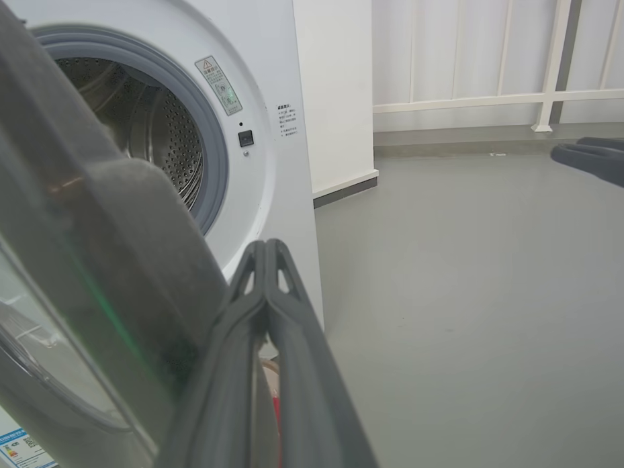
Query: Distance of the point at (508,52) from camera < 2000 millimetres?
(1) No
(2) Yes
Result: 2
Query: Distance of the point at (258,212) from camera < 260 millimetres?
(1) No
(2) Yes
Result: 1
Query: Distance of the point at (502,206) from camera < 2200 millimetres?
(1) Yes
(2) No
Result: 1
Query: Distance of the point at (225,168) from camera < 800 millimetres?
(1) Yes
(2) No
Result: 1
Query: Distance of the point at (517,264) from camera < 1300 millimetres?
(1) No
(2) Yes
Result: 2
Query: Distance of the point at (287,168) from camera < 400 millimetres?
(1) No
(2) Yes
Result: 1
